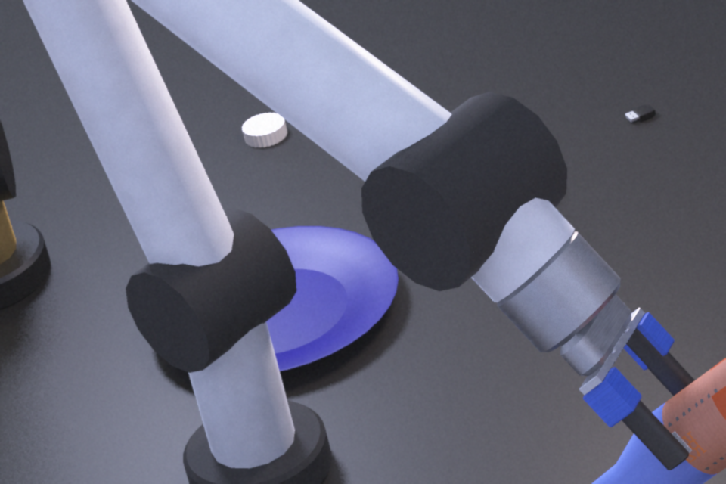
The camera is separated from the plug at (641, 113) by 2.40m.
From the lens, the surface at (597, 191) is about 2.31m away.
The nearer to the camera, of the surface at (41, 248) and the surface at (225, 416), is the surface at (225, 416).
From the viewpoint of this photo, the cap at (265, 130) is 2.51m away.
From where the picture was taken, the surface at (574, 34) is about 2.59m away.
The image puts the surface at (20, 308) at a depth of 2.33m.
